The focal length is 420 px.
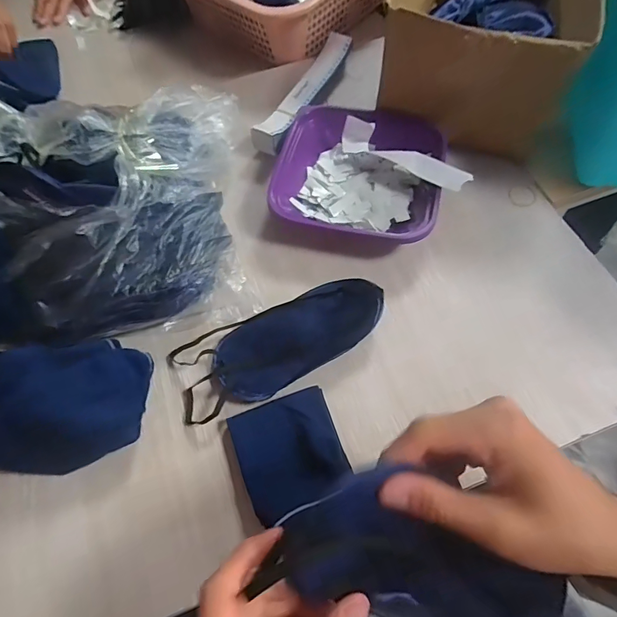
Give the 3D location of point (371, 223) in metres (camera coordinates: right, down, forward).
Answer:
(0.070, -0.095, 0.474)

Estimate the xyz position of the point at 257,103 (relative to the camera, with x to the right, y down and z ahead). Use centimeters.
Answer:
(-7.6, -30.4, 62.8)

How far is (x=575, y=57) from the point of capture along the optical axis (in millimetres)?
416

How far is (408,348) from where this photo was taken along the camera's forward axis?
0.419 metres

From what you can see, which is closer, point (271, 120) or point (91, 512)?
point (91, 512)

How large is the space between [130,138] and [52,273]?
0.168 metres

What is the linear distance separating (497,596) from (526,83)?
1.586 ft

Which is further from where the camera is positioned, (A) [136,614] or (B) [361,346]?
(B) [361,346]

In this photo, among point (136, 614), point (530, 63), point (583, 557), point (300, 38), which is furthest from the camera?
point (300, 38)

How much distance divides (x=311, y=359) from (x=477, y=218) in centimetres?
26.0

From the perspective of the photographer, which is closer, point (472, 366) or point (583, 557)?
point (583, 557)

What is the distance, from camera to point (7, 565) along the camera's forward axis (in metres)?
0.350

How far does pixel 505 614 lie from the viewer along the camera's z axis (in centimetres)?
24.8

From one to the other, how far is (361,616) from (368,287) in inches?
10.86

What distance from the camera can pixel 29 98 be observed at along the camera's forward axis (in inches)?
24.02

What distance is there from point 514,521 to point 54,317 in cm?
39.1

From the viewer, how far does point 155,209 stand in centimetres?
41.7

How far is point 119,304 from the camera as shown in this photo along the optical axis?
0.399 metres

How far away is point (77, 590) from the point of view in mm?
335

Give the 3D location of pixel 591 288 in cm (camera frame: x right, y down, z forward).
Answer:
(29.4, -2.1, 43.9)

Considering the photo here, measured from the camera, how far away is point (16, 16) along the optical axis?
75.0 cm

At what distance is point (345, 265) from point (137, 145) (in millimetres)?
259

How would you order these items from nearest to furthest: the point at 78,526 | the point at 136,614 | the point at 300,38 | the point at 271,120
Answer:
the point at 136,614 < the point at 78,526 < the point at 271,120 < the point at 300,38
